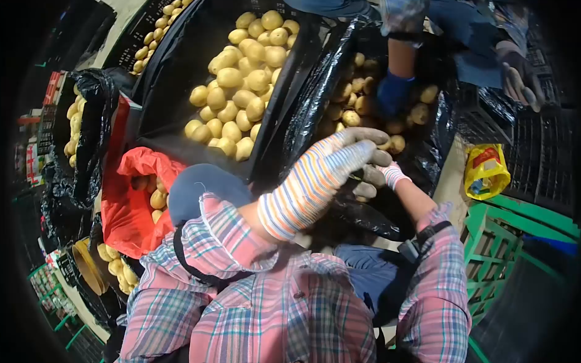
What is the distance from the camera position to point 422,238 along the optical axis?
272 mm

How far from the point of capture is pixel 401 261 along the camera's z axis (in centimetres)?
34.9

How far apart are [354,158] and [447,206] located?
0.275m

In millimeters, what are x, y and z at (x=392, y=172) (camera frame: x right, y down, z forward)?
(253, -22, 422)

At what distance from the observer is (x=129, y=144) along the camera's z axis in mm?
465

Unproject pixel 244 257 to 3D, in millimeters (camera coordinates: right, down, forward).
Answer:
(-47, 76, 175)

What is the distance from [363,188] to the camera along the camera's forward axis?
209 mm

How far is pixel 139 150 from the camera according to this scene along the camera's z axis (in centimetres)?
33.6

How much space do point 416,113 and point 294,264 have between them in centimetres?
52.5

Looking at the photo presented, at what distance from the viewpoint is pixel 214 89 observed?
527 mm

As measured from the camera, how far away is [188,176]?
0.247 metres

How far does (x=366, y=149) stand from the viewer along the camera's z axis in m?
0.162

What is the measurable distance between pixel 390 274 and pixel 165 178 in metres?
0.520

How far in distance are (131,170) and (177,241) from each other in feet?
1.123

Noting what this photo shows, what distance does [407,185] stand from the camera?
36.9cm

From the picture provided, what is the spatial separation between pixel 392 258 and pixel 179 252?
0.442 m

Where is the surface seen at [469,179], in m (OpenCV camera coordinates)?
(0.823, -0.011, 0.580)

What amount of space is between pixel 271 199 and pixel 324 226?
1.695ft
